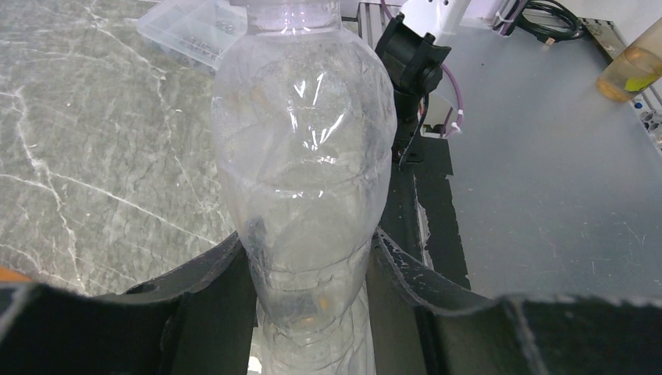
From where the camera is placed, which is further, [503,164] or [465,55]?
[465,55]

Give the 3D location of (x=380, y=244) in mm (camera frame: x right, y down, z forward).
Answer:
(17, 18, 113)

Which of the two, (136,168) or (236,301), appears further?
(136,168)

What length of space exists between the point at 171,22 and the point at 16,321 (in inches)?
24.82

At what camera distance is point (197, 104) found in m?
0.509

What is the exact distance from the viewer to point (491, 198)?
0.477m

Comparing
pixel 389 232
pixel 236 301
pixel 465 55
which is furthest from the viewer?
pixel 465 55

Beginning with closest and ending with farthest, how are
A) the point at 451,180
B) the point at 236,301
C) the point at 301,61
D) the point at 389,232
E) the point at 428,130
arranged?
the point at 301,61 → the point at 236,301 → the point at 389,232 → the point at 451,180 → the point at 428,130

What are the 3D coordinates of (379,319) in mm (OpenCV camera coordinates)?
(15, 39, 100)

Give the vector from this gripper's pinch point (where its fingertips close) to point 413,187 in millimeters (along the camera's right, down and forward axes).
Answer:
(122, -20, 321)

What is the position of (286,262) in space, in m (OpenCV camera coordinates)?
(-0.012, 0.020, 0.092)

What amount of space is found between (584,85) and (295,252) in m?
0.762

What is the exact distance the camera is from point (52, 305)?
4.0 centimetres

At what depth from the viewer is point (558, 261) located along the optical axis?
43.9 cm

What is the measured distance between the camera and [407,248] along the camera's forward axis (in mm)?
428

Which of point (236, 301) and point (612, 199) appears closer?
point (236, 301)

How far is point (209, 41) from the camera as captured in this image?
0.546 meters

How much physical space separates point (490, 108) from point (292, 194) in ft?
1.908

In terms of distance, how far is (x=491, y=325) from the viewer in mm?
38

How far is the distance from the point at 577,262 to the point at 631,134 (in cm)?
30.8

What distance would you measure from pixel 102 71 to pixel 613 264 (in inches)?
31.20

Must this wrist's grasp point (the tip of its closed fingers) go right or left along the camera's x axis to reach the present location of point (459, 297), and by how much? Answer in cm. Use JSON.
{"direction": "right", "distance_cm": 3.4}

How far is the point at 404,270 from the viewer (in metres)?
0.092

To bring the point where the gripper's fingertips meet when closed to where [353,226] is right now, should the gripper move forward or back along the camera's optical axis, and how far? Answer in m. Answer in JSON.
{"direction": "back", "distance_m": 0.059}

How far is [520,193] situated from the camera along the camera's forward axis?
0.486m

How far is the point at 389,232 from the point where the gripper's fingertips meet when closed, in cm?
30.2

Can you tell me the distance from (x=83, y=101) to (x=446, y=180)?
540mm
